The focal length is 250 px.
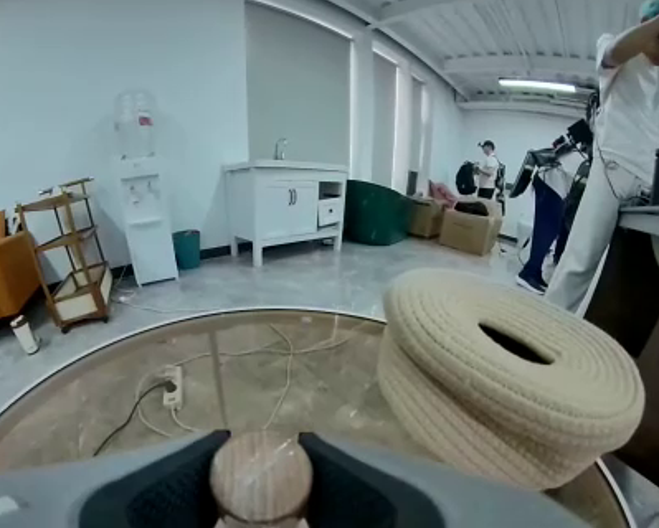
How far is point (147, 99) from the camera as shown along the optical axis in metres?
1.209

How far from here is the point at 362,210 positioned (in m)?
2.648

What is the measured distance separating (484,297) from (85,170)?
214.4cm

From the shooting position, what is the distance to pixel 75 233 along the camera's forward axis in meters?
0.786

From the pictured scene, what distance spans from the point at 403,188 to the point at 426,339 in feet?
13.736

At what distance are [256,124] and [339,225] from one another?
47.09 inches

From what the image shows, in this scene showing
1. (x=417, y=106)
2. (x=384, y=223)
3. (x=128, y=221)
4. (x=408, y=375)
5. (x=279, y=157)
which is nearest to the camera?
(x=408, y=375)

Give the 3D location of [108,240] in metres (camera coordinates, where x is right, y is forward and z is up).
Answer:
(-1.591, 1.399, 0.251)

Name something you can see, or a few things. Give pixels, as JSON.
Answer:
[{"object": "person", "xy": [628, 109]}]

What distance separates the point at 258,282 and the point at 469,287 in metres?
1.469

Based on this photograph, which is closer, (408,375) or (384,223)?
(408,375)

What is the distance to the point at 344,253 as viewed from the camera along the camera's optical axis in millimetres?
2403

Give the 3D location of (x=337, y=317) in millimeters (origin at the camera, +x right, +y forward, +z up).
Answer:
(13, 346, -74)

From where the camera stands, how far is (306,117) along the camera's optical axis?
252.1 centimetres

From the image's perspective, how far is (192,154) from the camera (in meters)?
1.737

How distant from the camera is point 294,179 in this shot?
1.917 metres

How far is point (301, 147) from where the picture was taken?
2.568 metres

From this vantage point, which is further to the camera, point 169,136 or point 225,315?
point 169,136
